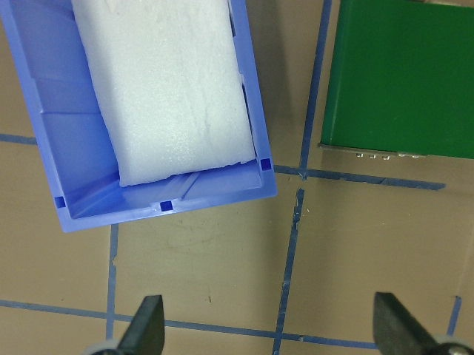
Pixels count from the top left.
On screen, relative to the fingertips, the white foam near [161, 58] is higher.
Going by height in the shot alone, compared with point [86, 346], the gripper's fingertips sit higher.
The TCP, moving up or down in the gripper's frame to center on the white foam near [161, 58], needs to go 16.7 centimeters up.
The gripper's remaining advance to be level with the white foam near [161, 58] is 25.1 centimeters.
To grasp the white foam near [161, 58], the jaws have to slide left.
